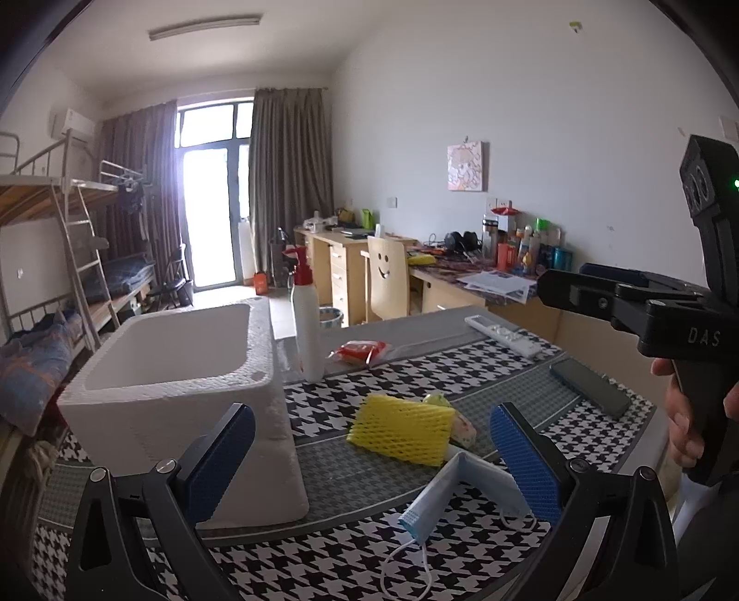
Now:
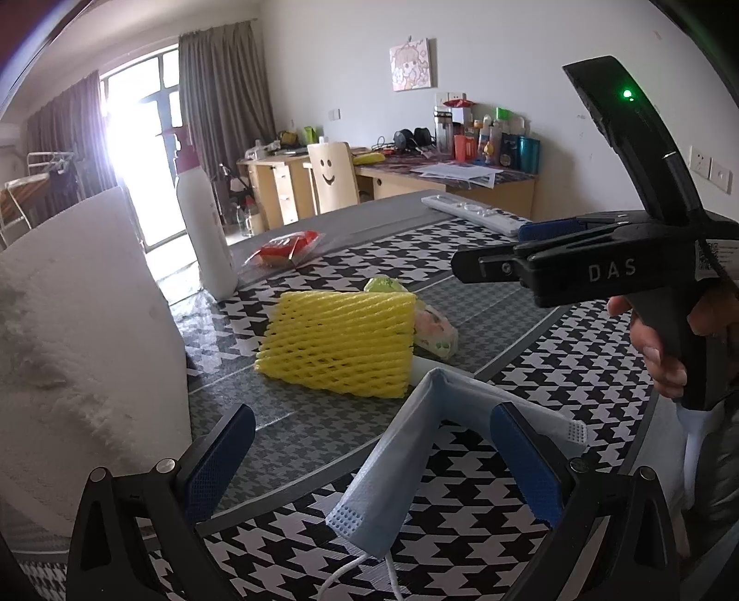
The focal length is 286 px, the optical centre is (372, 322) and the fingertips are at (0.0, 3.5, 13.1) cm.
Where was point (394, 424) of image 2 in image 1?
[437, 476]
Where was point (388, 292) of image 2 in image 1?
[439, 405]
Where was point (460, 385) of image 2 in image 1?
[474, 462]
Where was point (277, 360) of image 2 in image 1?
[364, 436]
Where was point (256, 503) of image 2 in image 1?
[347, 515]
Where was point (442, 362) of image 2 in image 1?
[465, 449]
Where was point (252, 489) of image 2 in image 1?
[345, 508]
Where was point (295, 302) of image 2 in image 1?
[378, 402]
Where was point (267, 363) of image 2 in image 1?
[357, 437]
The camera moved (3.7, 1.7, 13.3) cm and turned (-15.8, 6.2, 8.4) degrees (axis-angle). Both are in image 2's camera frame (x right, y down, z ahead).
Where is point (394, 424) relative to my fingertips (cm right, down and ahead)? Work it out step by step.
In image 1: (437, 476)
Lens distortion: too large to triangulate
Depth ≈ 11.9 cm
Right of the camera ≈ 1.0 cm
Down from the camera ≈ 4.5 cm
From the fingertips = (right, down, depth) − fingertips = (1.0, 4.5, 11.9) − (0.0, 3.5, 13.1) = (1.0, 1.0, -1.2) cm
Would closing now pinch that exact spot? yes
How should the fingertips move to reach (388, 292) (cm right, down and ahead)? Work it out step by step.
In image 1: (439, 405)
Lens distortion: too large to triangulate
Depth ≈ 18.6 cm
Right of the camera = (x − centre x) × depth / focal length = (388 − 372) × 18.6 / 286 = 1.0 cm
Down from the camera = (y − centre y) × depth / focal length = (292 − 322) × 18.6 / 286 = -2.0 cm
From the fingertips = (right, down, depth) − fingertips = (1.0, -2.0, 18.6) − (0.0, 3.5, 13.1) = (1.0, -5.5, 5.5) cm
Would closing now pinch that exact spot? no
